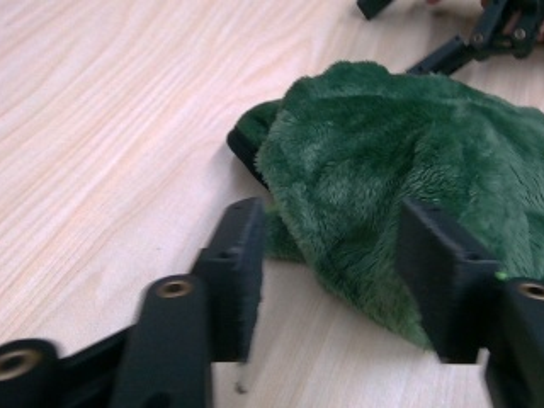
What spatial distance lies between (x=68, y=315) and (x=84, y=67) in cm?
16.1

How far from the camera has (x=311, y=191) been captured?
153 millimetres

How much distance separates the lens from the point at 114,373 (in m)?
0.07

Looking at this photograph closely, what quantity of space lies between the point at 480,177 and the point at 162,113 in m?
0.18

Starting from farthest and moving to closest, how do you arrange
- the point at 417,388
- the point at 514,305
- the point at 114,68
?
the point at 114,68 → the point at 417,388 → the point at 514,305

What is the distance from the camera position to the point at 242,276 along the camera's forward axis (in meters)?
0.07

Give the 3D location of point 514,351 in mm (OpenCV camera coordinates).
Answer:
(41, 25, 59)

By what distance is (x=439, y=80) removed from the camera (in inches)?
6.37

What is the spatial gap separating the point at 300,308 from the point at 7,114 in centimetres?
20.3

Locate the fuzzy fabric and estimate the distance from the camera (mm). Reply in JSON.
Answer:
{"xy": [430, 170], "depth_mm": 129}

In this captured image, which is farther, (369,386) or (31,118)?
(31,118)

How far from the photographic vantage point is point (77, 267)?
0.603ft

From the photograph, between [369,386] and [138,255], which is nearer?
[369,386]

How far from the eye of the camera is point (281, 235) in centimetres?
18.2

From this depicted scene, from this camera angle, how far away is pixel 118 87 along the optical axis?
24.1 centimetres

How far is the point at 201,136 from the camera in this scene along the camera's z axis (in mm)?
225

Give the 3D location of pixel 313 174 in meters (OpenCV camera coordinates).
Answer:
(0.018, -0.012, 0.153)

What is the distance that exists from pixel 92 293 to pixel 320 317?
4.23 inches
